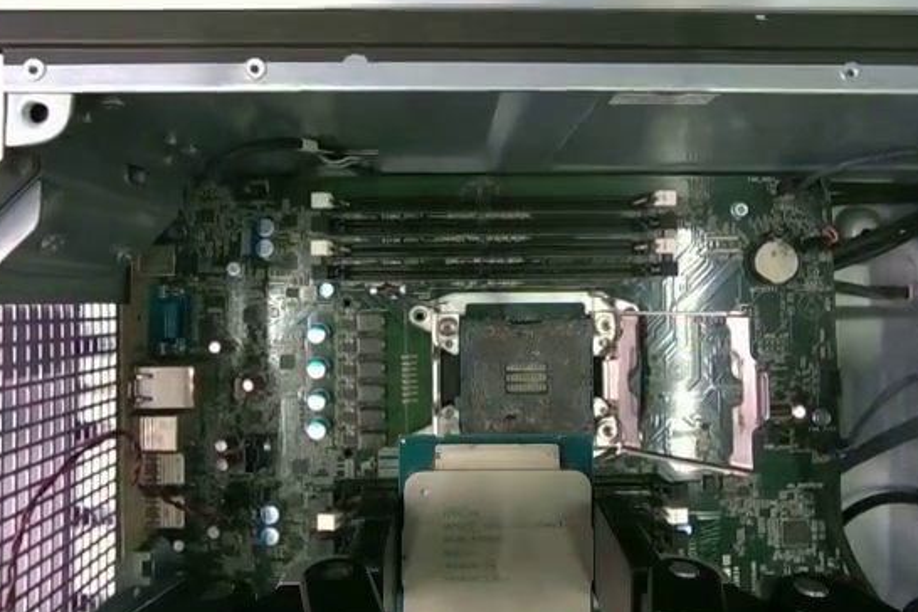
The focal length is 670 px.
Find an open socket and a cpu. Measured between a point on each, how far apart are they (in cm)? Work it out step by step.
Open socket: at (525, 377), depth ~ 29.6 cm
Cpu: at (496, 550), depth ~ 15.0 cm
Gap in the image plane ~ 2.6 cm
Depth gap = 29.6 - 15.0 = 14.6 cm
Total distance = sqrt(gap in the image plane**2 + depth gap**2) = sqrt(2.6**2 + 14.6**2) = 14.8 cm
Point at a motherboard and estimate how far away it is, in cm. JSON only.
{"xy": [259, 360], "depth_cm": 29.6}
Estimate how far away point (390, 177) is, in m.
0.300
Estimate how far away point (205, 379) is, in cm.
28.3
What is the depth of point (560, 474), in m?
0.152
